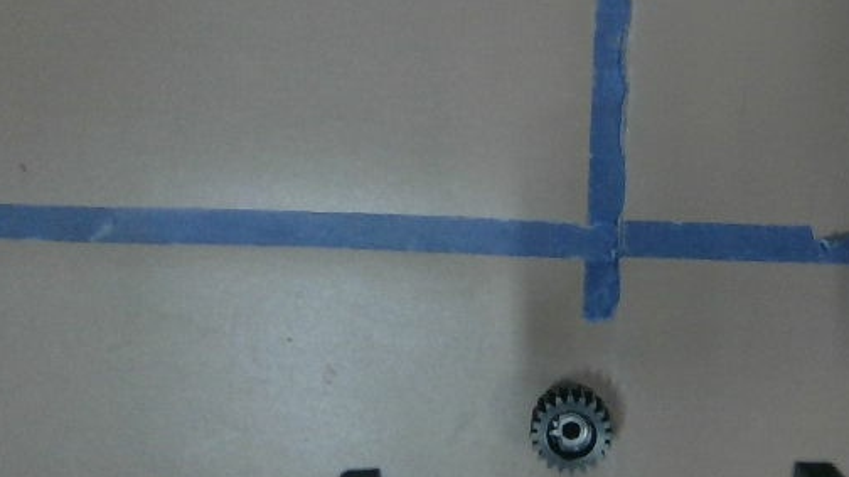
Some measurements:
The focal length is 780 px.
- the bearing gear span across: 0.8 inches
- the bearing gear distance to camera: 8.2 inches
